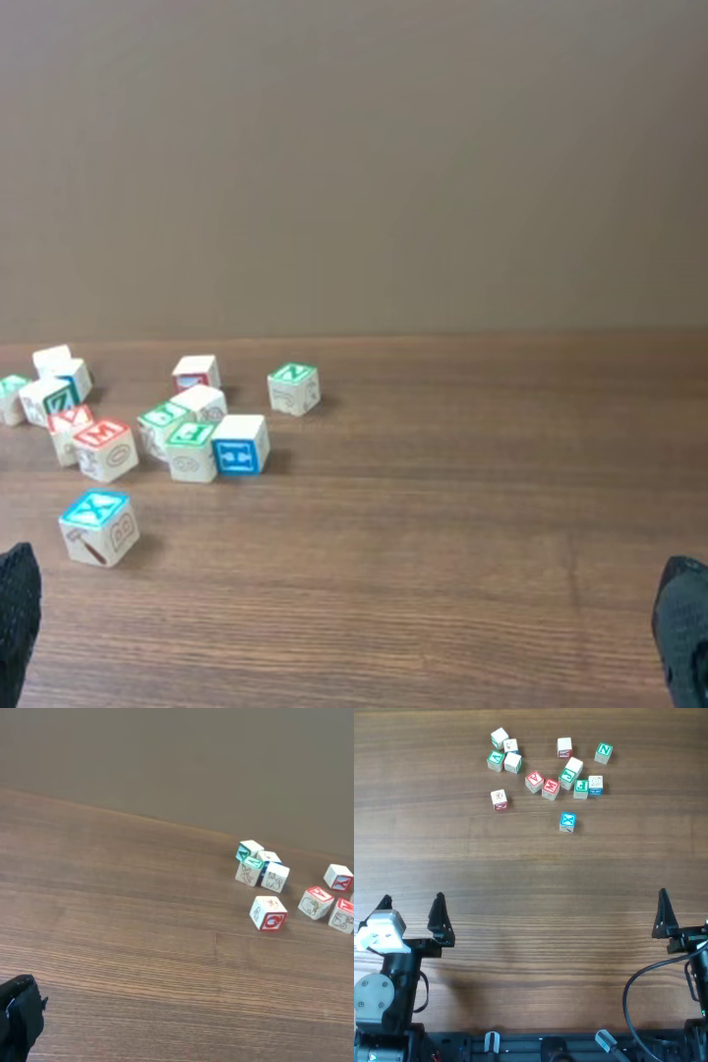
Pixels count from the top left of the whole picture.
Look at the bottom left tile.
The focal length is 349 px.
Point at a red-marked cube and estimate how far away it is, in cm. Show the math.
Position in the image: (268, 911)
Endpoints: (249, 913), (287, 913)
Size in pixels = 287 - 249 = 38 px
Actual size ≈ 4.5 cm
Depth = focal length · actual size / size in pixels = 349 · 4.5 / 38 = 41.3 cm
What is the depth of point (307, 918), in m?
0.47
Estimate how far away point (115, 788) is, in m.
0.59
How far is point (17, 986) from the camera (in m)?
0.09
